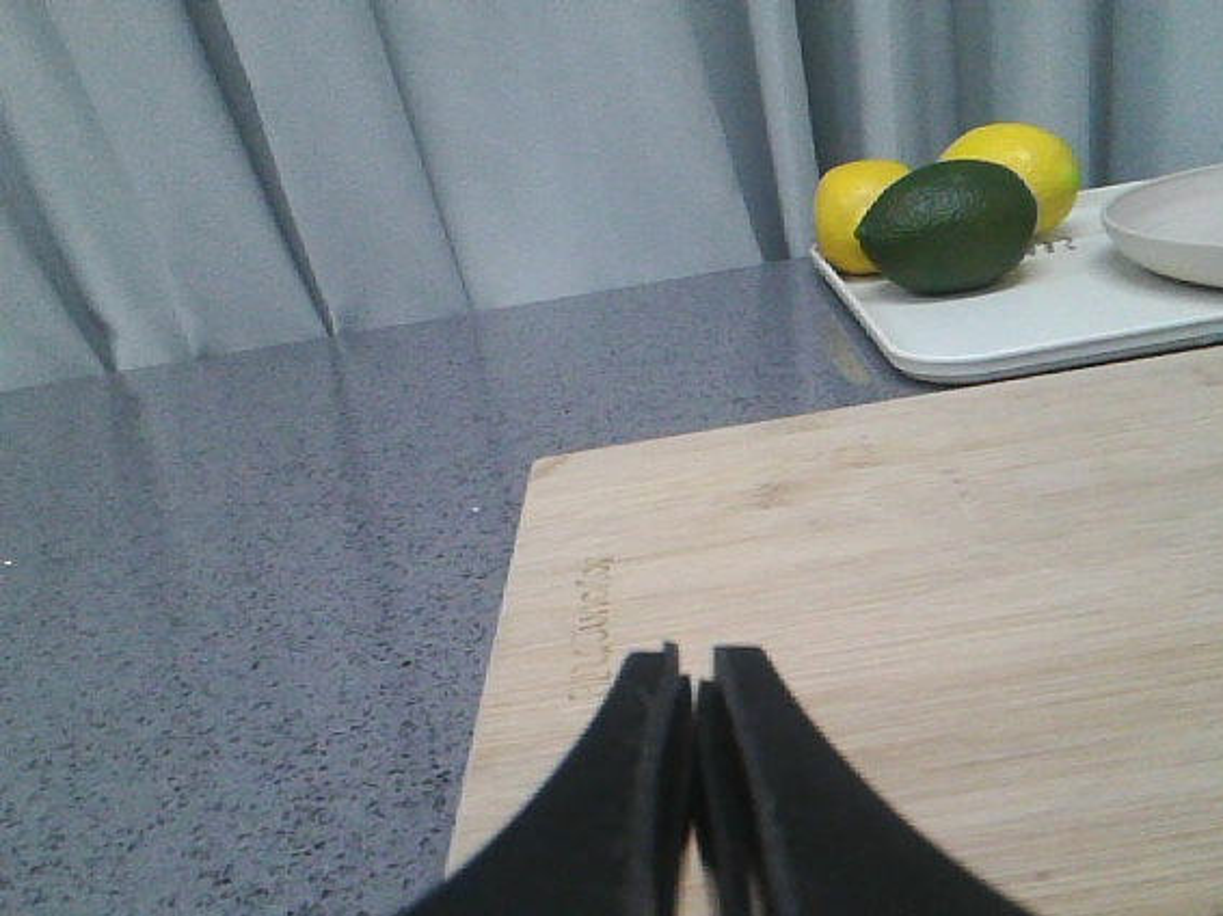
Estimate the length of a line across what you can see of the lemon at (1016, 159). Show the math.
Physical size ≈ 6.9 cm
Endpoints: (976, 127), (1072, 204)
Size in the image = √((1072 - 976)² + (204 - 127)²) = 123 px
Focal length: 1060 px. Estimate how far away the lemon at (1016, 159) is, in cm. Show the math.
Distance = focal length · physical size / size in the image = 1060 · 6.9 / 123 = 59.5 cm
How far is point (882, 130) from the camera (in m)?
0.676
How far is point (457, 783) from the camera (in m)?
0.246
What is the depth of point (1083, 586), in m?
0.252
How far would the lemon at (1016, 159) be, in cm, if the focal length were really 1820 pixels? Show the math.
Distance = focal length · physical size / size in the image = 1820 · 6.9 / 123 = 102.1 cm
